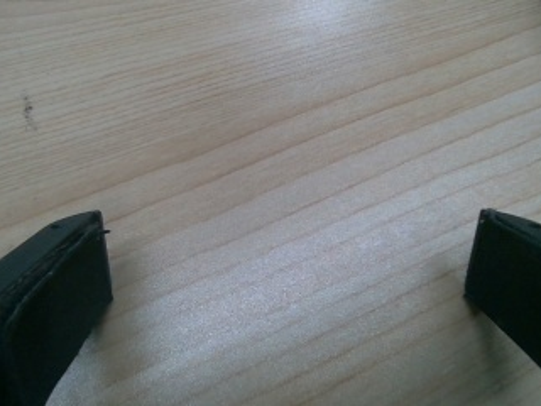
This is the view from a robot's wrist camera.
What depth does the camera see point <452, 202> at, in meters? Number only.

0.111

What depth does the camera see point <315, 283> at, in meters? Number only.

0.100

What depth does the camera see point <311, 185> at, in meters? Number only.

0.113

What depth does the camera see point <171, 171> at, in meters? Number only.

0.113

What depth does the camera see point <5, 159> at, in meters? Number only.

0.114

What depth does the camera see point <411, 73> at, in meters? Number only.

0.133

